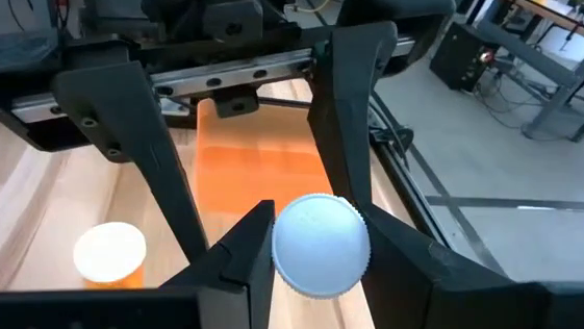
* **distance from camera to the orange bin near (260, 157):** 36.8 cm
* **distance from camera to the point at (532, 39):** 304.2 cm
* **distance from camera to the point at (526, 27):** 304.9 cm
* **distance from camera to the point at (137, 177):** 36.8 cm
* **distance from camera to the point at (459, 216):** 179.5 cm
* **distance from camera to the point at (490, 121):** 279.1 cm
